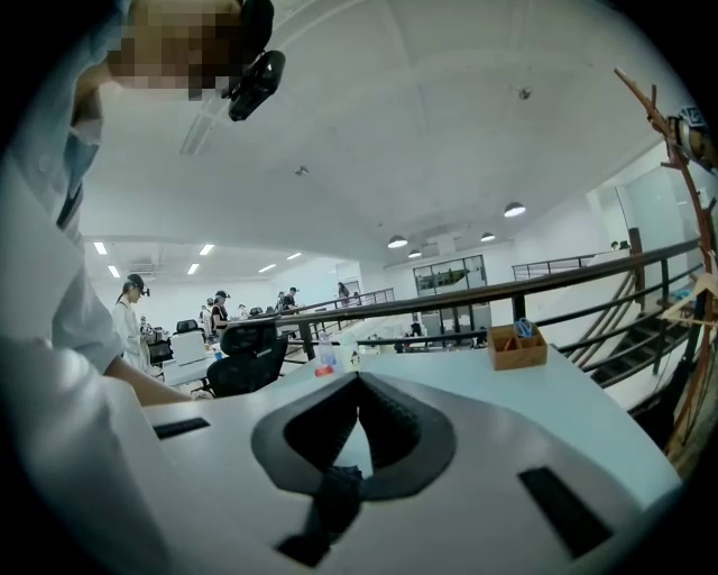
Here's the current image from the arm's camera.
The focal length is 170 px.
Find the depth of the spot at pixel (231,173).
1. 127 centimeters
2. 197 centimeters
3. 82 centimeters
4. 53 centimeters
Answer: 2. 197 centimeters
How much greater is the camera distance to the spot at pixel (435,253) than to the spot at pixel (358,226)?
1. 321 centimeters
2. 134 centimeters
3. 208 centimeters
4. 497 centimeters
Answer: 2. 134 centimeters
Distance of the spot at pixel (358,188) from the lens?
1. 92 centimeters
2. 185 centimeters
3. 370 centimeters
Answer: 3. 370 centimeters
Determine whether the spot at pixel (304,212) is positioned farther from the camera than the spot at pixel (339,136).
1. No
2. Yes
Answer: 2. Yes
